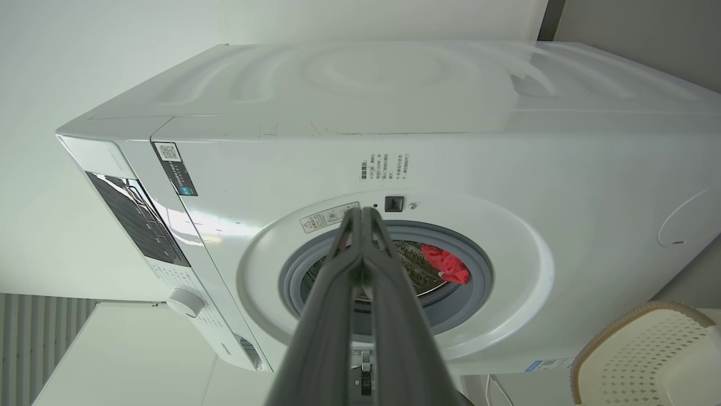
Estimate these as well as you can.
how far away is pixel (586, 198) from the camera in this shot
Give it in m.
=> 0.308 m
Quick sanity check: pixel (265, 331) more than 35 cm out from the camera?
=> yes
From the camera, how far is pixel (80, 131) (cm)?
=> 28.1 cm
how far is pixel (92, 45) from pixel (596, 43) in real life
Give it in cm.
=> 127.4 cm
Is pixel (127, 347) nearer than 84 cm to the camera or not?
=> no
